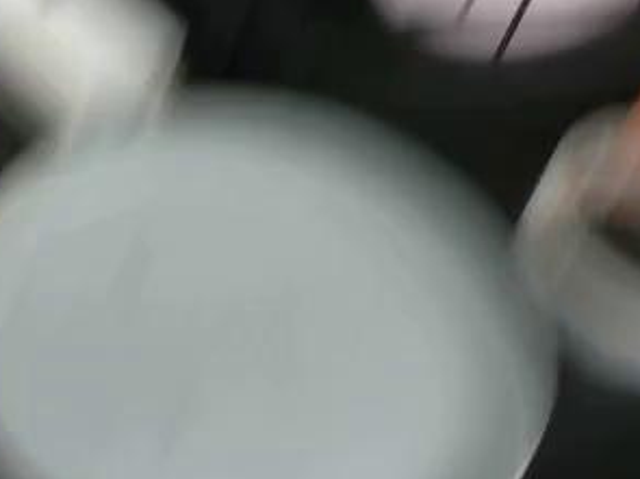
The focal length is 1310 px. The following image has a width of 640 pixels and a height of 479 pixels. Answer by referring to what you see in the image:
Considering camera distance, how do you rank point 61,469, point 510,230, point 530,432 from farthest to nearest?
point 510,230
point 530,432
point 61,469

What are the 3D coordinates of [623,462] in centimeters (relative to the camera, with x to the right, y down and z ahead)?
(10.1, 7.5, 44.6)

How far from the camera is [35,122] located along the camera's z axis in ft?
1.61

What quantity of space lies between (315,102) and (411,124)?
0.125ft

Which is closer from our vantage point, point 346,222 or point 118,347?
point 118,347

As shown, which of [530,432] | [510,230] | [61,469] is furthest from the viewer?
[510,230]

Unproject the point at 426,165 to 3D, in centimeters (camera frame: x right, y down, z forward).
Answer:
(4.1, -2.8, 51.5)

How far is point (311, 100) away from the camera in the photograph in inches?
20.41

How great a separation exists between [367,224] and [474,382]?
0.07 meters

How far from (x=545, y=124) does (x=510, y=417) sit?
0.471ft

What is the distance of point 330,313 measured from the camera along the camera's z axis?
1.502 feet

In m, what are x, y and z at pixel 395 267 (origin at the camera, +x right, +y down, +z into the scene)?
(0.027, 0.010, 0.478)

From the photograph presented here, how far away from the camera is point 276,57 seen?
1.738 feet

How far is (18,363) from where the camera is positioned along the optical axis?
0.41 metres

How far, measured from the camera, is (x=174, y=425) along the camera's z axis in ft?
1.35

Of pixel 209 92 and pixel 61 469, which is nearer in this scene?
pixel 61 469

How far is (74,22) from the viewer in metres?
0.49

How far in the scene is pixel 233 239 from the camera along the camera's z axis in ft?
1.54

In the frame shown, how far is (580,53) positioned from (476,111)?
6.8cm

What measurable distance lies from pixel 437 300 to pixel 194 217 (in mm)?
92

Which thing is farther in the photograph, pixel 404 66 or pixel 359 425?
pixel 404 66

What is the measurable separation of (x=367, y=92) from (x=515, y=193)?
0.231ft

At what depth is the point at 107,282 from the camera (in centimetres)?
44.3
